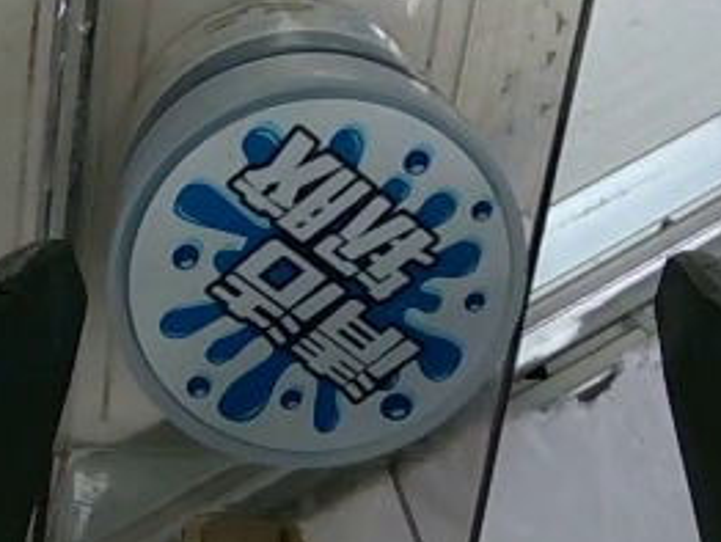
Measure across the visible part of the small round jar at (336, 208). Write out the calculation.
Actual size ≈ 6.3 cm
Endpoints: (140, 387), (450, 105)
Size in pixels = sqrt((450 - 140)^2 + (387 - 105)^2) = 419 px
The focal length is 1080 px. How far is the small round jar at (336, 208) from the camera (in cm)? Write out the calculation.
Distance from the camera = focal length * actual size / size in pixels = 1080 * 6.3 / 419 = 16.2 cm
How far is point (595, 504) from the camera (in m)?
0.274
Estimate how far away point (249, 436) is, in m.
0.169
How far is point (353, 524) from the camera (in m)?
0.232
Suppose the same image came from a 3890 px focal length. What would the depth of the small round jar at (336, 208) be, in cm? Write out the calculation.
Distance from the camera = focal length * actual size / size in pixels = 3890 * 6.3 / 419 = 58.5 cm
